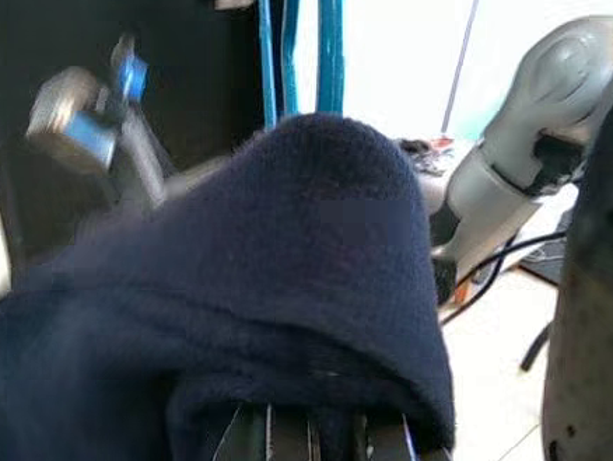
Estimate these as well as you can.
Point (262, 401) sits 7.5 centimetres from the camera.
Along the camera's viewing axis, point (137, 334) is 9.0 centimetres out.
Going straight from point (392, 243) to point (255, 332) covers 2.4 centimetres.
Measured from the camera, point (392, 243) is 8.5 centimetres away.
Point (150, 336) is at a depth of 8.8 centimetres.
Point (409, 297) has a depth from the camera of 8.2 centimetres.
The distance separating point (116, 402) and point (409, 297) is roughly 5.4 centimetres.
